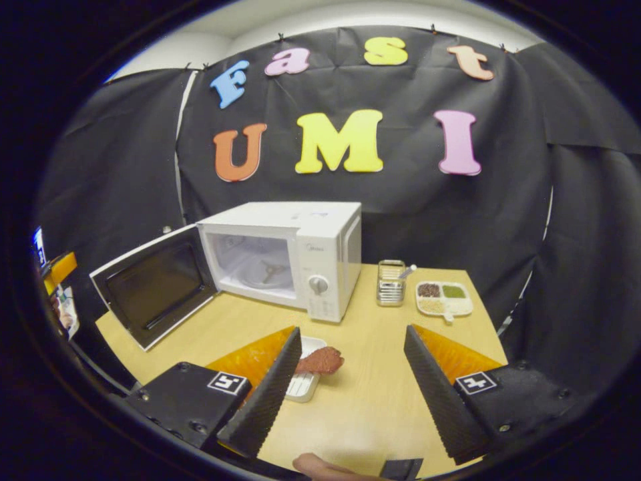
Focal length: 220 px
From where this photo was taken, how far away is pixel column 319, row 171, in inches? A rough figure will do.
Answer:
about 32 in
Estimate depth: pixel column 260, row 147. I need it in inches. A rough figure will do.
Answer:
about 33 in
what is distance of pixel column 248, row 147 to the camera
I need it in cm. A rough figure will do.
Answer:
about 83 cm
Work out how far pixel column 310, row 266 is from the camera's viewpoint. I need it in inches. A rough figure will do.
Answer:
about 17 in
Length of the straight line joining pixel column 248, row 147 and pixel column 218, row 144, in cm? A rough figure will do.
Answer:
about 17 cm
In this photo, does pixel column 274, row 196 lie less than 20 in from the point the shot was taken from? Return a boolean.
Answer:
false
